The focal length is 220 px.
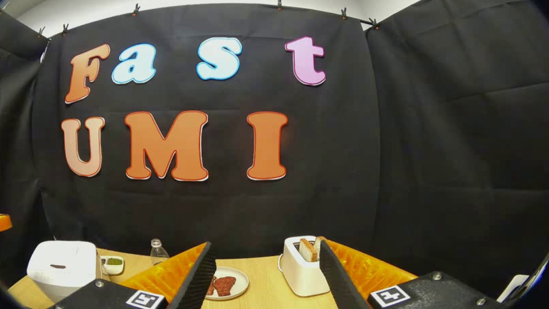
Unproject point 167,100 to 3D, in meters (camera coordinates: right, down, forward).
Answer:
(-0.437, -0.250, 0.797)

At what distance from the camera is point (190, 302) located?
0.080 m

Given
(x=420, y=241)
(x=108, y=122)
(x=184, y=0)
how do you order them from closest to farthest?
1. (x=420, y=241)
2. (x=108, y=122)
3. (x=184, y=0)

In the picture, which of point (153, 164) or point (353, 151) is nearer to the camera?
point (153, 164)

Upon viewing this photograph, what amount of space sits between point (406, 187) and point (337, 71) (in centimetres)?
67.4

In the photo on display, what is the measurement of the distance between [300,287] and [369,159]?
0.717 meters

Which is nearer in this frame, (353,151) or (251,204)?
(251,204)

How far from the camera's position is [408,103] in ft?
2.656

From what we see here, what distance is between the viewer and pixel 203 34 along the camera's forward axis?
0.820 m

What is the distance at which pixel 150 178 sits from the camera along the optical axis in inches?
31.11

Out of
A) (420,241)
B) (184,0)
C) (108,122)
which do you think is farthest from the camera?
(184,0)

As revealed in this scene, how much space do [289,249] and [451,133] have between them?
735 millimetres

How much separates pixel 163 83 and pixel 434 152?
44.97 inches

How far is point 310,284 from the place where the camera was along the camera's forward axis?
1.661ft

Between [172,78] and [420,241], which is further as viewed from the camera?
[172,78]

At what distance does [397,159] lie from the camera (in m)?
0.863

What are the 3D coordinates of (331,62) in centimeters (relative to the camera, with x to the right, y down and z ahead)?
(27.7, -49.7, 94.1)

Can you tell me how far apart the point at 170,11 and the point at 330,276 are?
125.1 centimetres

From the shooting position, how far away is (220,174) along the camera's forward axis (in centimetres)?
84.9

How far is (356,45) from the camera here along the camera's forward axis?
3.155 ft

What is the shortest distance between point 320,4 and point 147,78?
138.3cm

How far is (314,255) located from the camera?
0.529 m

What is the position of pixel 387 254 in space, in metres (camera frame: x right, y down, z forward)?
(0.522, 0.520, 0.809)
